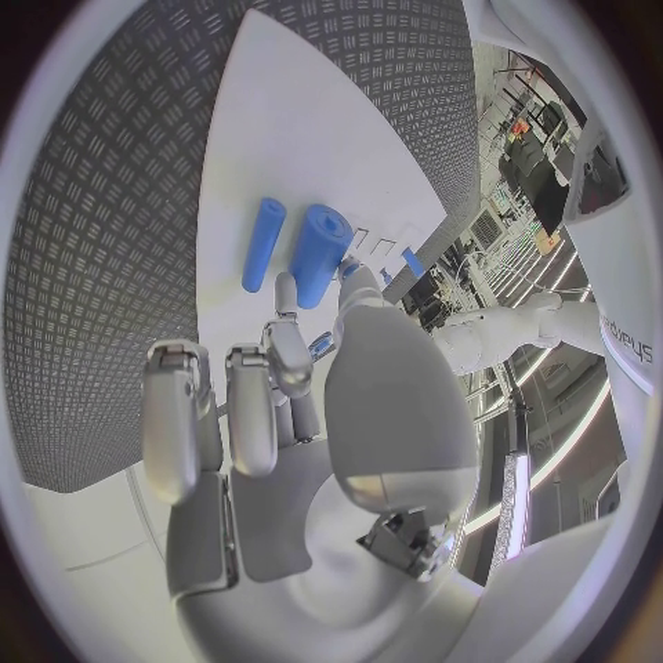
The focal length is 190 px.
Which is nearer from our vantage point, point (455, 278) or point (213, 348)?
point (213, 348)

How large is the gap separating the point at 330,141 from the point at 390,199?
3.77 inches

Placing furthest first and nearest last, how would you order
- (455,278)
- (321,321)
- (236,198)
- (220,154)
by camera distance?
(455,278) → (321,321) → (236,198) → (220,154)

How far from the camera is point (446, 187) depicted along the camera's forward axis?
20.8 centimetres

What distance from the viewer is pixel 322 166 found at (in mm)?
98

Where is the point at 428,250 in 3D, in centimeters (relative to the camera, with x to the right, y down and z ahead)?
(25.8, -16.1, 40.7)

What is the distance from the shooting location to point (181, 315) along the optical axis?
11.8cm

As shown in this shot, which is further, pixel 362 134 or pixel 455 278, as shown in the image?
pixel 455 278

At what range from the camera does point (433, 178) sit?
0.17 metres

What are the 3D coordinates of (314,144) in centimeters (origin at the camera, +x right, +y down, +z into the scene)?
(-0.6, -8.3, 8.4)

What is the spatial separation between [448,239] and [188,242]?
604 mm

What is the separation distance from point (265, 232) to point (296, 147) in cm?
4.2

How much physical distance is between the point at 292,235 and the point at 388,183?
0.10m

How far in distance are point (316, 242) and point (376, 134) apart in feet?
0.25

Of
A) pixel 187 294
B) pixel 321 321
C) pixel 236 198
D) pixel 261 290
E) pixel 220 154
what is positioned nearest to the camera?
pixel 220 154

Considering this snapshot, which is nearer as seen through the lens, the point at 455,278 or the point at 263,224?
the point at 263,224

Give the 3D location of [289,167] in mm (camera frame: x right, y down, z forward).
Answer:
(-20, -72, 87)

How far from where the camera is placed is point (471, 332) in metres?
0.35

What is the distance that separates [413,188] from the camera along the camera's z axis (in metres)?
0.17

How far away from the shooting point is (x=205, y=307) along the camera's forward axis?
0.13 meters

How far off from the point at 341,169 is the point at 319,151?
23mm

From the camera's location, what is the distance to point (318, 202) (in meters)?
0.12

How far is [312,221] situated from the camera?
0.11 metres
